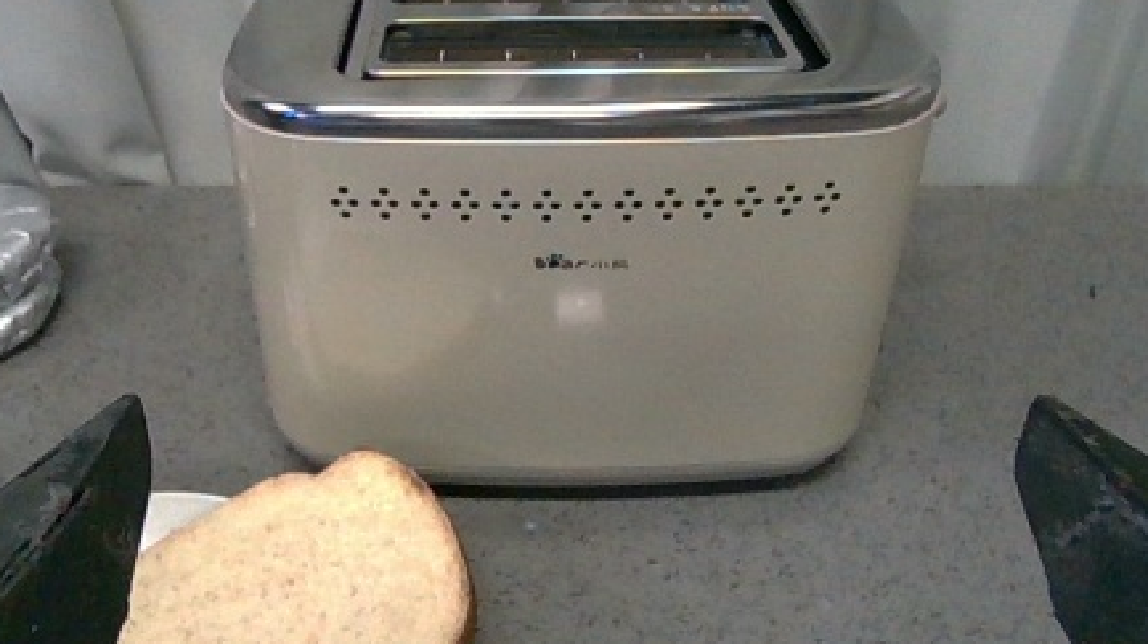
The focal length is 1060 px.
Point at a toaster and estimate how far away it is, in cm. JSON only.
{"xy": [576, 200], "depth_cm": 34.8}
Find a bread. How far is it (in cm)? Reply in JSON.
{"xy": [290, 618], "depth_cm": 35.3}
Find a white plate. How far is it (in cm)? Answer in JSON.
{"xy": [171, 512], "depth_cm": 40.8}
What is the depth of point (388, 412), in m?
0.40
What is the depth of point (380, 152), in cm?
34.0
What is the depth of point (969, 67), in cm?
62.7
